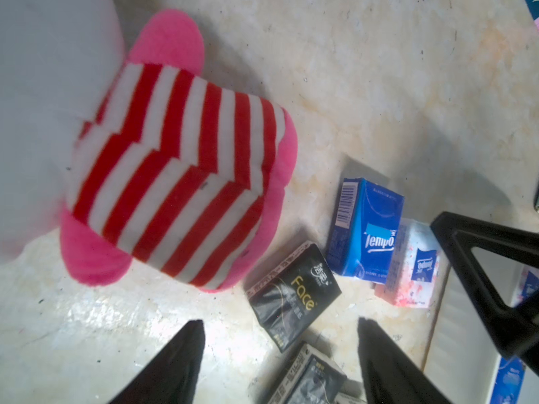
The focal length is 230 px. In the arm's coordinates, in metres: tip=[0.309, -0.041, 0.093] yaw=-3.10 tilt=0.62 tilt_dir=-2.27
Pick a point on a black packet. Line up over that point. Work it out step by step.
Black packet: at (298, 289)
Going straight down, the gripper lands at: (239, 272)
Offset right in the image ≈ 0.037 m
Offset up in the image ≈ -0.010 m
Image right, in the arm's axes = (cos(yaw), sin(yaw)) = (cos(-3.10), sin(-3.10)) = (-0.999, -0.042)
Image up, in the arm's axes = (-sin(yaw), cos(yaw)) = (0.042, -0.999)
Move = offset right · image right + offset up · image up = 0.037 · (-0.999, -0.042) + (-0.010) · (0.042, -0.999) = (-0.037, 0.008) m
New position = tip + move = (0.309, -0.041) + (-0.037, 0.008) = (0.272, -0.033) m
Distance to move = √((-0.037)² + 0.008²) = 0.038 m
Lined up already (within 0.02 m)? 0.038 ≥ 0.02, so no
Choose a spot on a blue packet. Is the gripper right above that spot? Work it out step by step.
Blue packet: at (370, 206)
Going straight down, the gripper lands at: (239, 272)
Offset right in the image ≈ 0.096 m
Offset up in the image ≈ 0.045 m
Image right, in the arm's axes = (cos(yaw), sin(yaw)) = (cos(-3.10), sin(-3.10)) = (-0.999, -0.042)
Image up, in the arm's axes = (-sin(yaw), cos(yaw)) = (0.042, -0.999)
Move = offset right · image right + offset up · image up = 0.096 · (-0.999, -0.042) + 0.045 · (0.042, -0.999) = (-0.094, -0.049) m
New position = tip + move = (0.309, -0.041) + (-0.094, -0.049) = (0.215, -0.090) m
Distance to move = √((-0.094)² + (-0.049)²) = 0.106 m
Lined up (within 0.02 m)? 0.106 ≥ 0.02, so no
